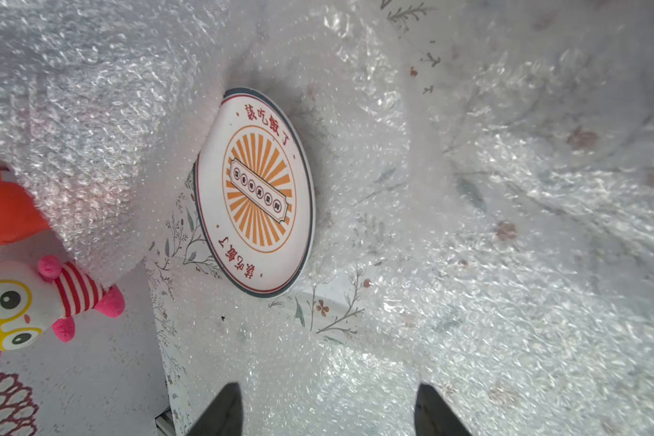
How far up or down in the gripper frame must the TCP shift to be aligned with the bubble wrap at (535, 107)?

Looks like 6.5 centimeters up.

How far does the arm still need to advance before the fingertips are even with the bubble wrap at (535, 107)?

About 10.5 centimeters along the axis.

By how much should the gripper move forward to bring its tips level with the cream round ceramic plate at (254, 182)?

The cream round ceramic plate at (254, 182): 22.9 centimeters.

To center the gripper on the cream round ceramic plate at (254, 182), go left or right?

It's left for the cream round ceramic plate at (254, 182).

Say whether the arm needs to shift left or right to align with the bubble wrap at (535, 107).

Right.

